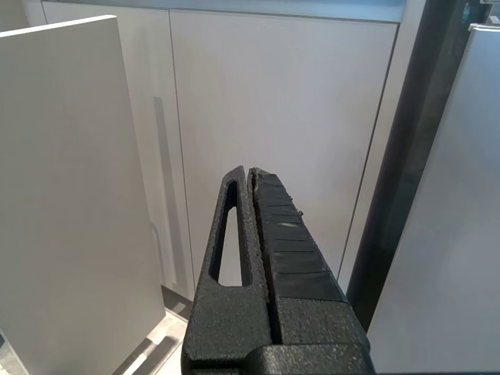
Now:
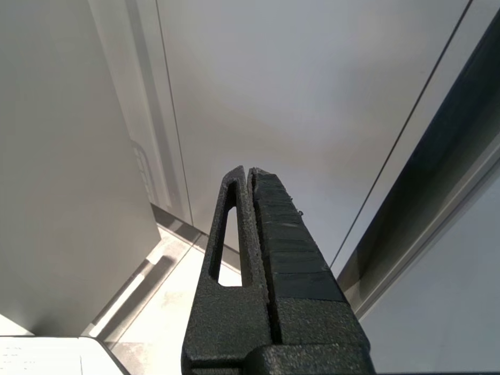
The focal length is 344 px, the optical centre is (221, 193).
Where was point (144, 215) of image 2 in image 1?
[153, 288]
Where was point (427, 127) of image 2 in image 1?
[375, 190]
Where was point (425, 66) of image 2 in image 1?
[364, 145]
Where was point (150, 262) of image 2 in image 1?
[153, 343]
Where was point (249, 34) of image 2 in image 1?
[244, 130]
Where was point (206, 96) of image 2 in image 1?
[212, 178]
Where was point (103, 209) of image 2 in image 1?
[120, 274]
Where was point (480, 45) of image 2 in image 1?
[394, 130]
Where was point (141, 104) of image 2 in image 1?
[159, 188]
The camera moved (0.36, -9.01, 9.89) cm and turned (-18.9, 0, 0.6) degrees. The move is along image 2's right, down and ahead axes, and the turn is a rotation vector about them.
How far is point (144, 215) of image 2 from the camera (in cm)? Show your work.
In image 1: (153, 288)
Lens distortion: small
Corrected for the turn = (153, 288) rotated by (18.9, 0, -0.6) degrees = (156, 173)
Parallax in y = 173 − 215 = -42 px
Pixels from centre = 173 − 193 = -20 px
Depth = (focal length × move down − pixels from centre × move ahead) / parallax = (344 × (-9.01) − (-20) × 9.89) / (-42) = (-3099.44 − (-197.8)) / (-42) = -2901.64 / (-42) = 69.1 cm
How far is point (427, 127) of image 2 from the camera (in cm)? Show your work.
In image 1: (375, 190)
Lens distortion: small
Corrected for the turn = (375, 190) rotated by (18.9, 0, -0.6) degrees = (384, 70)
Parallax in y = 70 − 127 = -57 px
Pixels from centre = 70 − 193 = -123 px
Depth = (focal length × move down − pixels from centre × move ahead) / parallax = (344 × (-9.01) − (-123) × 9.89) / (-57) = (-3099.44 − (-1216.47)) / (-57) = -1882.97 / (-57) = 33.0 cm
